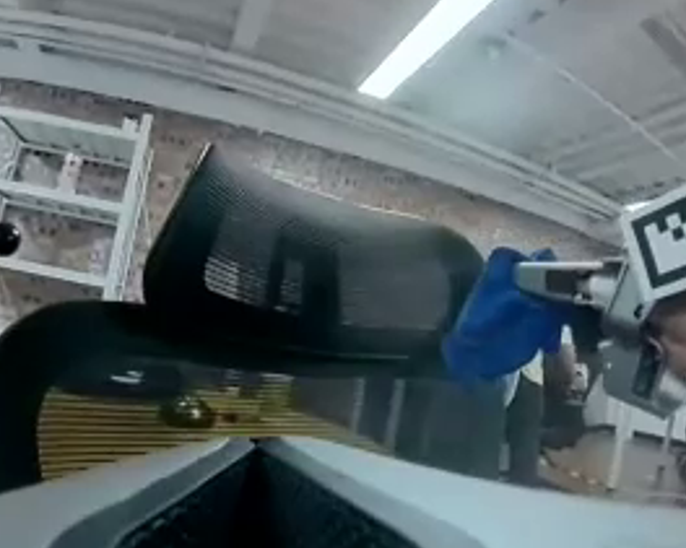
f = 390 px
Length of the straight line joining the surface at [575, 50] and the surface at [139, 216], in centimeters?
322.2 cm
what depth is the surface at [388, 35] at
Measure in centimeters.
245.8 cm
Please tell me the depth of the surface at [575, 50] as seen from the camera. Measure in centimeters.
235.8 cm
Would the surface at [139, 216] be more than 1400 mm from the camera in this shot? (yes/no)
Yes
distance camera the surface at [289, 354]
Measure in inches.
12.7 in
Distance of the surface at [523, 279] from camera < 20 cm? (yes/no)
No
